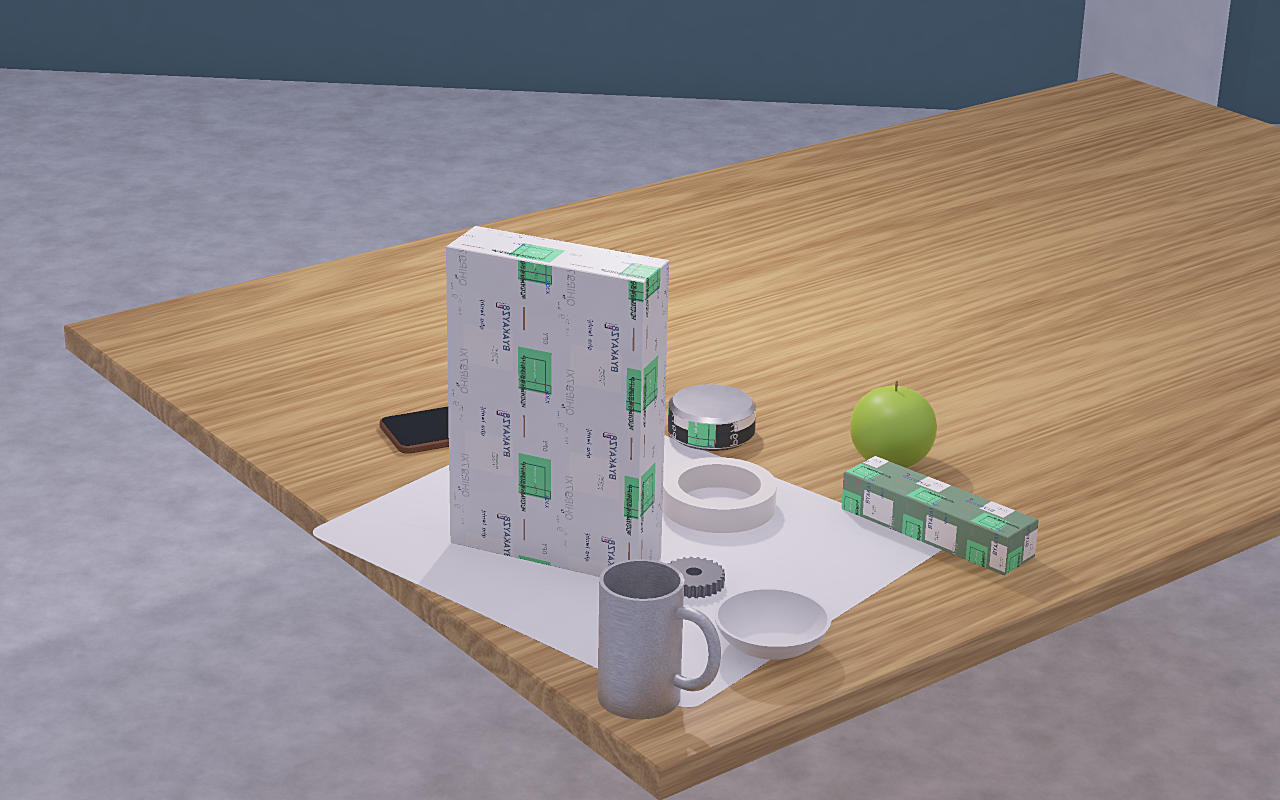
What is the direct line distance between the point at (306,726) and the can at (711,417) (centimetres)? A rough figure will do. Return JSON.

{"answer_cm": 92}

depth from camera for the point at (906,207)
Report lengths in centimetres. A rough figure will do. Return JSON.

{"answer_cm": 288}

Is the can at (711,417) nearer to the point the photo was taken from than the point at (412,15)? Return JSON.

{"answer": true}

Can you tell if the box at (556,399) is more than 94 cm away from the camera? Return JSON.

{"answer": true}

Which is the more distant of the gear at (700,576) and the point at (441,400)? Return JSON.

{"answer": "point at (441,400)"}

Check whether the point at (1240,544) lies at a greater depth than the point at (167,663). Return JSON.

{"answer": false}

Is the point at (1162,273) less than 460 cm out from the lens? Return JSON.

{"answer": true}

